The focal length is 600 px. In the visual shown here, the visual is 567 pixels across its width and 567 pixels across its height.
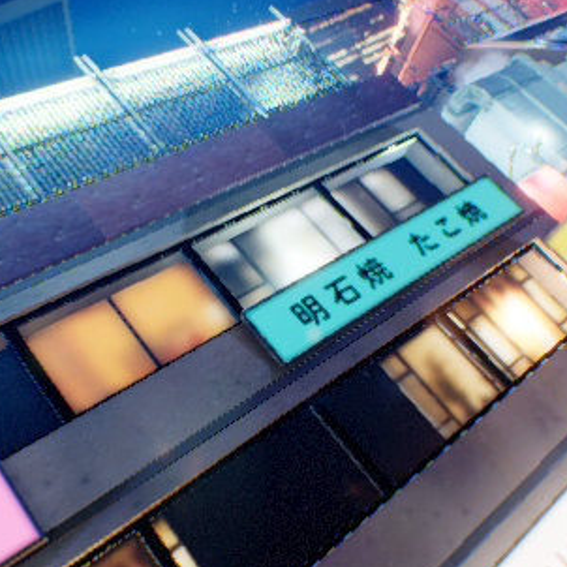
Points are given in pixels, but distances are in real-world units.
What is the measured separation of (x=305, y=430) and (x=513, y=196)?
6.15 metres

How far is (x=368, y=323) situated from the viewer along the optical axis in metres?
8.82

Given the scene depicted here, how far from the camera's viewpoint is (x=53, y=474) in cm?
644

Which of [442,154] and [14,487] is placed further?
[442,154]

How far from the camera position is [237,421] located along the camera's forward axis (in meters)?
7.39

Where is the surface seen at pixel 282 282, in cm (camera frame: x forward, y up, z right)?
(964, -3, -4)

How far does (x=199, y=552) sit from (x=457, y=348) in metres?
5.22

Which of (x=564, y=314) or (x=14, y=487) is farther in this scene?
(x=564, y=314)

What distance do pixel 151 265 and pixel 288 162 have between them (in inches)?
122

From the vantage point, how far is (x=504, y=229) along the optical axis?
1078cm

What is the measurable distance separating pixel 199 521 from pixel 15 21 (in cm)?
1858

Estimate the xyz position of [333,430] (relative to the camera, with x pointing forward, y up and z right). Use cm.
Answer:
(779, -197, 64)

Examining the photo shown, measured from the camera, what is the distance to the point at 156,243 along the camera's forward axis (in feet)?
28.4

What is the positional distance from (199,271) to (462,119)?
11.1 meters

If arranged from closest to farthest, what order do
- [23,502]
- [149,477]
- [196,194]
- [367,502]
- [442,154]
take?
[23,502]
[149,477]
[367,502]
[196,194]
[442,154]

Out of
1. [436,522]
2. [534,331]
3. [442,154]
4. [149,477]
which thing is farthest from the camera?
[442,154]

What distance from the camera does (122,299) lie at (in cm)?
870

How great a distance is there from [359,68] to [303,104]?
6665 cm

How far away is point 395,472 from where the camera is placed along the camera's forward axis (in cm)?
827

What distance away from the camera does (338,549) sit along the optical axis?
6787mm

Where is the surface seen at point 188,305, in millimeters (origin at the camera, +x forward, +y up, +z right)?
(8934, -359, -1437)

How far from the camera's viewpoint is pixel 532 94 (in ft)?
53.1

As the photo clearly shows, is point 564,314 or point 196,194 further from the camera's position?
point 564,314
